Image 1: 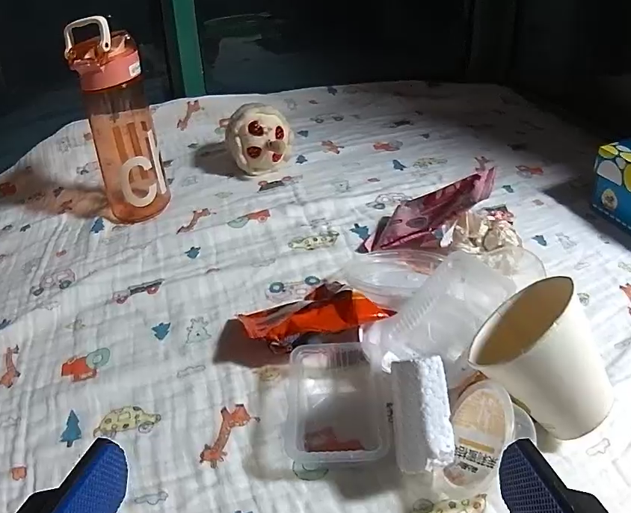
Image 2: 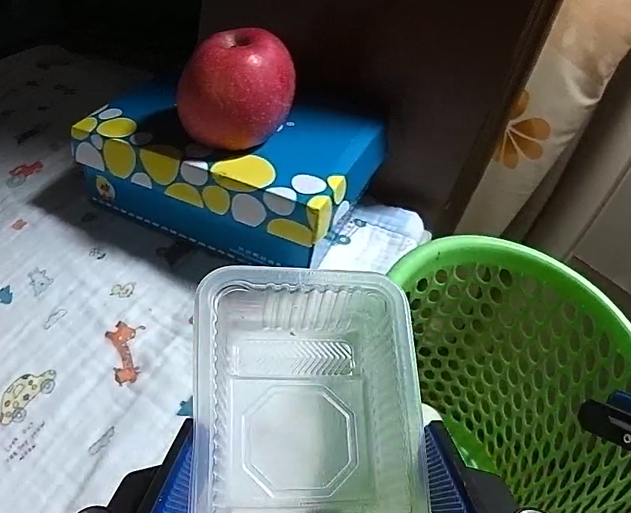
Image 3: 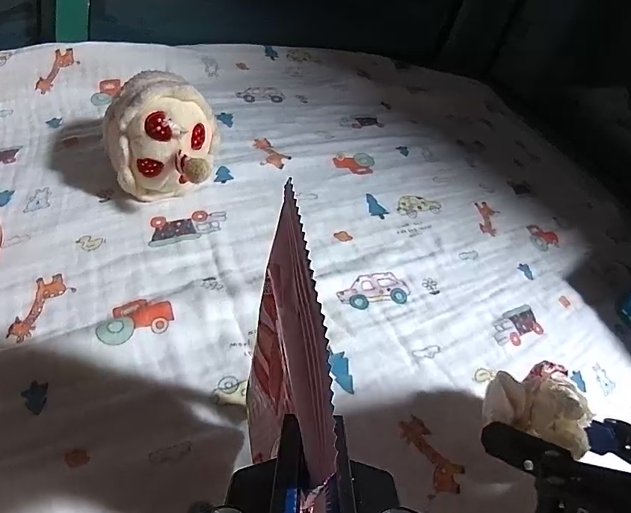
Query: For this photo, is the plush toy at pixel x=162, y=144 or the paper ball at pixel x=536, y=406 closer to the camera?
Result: Going with the paper ball.
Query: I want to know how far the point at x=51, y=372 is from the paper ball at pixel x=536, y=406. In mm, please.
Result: Approximately 252 mm.
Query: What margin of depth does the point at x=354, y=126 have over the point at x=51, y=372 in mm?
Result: By about 272 mm.
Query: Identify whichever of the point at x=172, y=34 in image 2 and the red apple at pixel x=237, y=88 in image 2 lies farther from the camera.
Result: The point at x=172, y=34 in image 2 sits farther back.
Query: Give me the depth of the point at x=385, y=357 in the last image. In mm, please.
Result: Approximately 269 mm.
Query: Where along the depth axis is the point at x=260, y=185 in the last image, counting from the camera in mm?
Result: Approximately 363 mm.
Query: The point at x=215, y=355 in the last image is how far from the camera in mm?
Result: It's roughly 241 mm from the lens.
